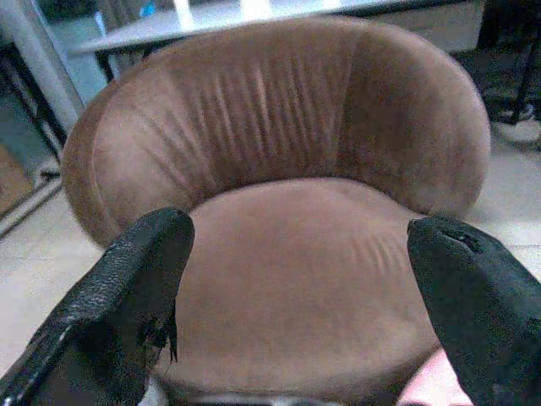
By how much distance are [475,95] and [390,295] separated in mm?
395

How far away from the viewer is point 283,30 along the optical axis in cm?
78.9

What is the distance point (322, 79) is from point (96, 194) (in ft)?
1.77

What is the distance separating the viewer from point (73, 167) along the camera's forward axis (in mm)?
704

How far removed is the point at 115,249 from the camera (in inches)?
2.90

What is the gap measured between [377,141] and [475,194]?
8.49 inches

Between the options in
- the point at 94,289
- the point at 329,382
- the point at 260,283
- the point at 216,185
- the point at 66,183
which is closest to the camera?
the point at 94,289

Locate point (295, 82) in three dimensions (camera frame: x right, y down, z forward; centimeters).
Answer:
(5.0, -27.4, 78.7)

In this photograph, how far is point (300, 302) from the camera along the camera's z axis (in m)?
0.56

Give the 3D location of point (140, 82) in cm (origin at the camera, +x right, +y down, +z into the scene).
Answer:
(-30.2, -27.2, 77.9)

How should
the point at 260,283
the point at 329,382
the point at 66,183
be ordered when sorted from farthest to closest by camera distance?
the point at 66,183, the point at 260,283, the point at 329,382

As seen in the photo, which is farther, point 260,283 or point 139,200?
point 139,200

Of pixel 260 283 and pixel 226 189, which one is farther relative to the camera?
pixel 226 189

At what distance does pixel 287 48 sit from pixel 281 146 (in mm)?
223

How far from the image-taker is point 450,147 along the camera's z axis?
61.9 cm

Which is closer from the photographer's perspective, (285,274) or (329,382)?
(329,382)

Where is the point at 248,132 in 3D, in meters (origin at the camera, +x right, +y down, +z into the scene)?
(-0.061, -0.166, 0.820)

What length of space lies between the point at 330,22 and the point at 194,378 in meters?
0.76

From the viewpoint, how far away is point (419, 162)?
2.162 ft

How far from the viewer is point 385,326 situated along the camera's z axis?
520 mm

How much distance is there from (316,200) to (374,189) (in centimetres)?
13.8

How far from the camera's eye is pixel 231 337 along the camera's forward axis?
534 mm

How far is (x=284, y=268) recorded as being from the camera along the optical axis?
0.61 metres
